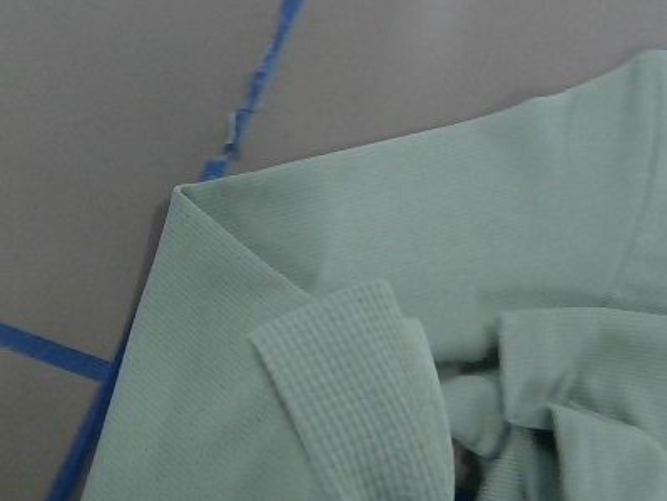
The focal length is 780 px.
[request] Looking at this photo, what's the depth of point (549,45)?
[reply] 16.6in.
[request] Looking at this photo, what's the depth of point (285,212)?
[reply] 15.3in.
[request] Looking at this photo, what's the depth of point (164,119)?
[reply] 15.7in.
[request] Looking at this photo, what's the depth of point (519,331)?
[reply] 14.9in.
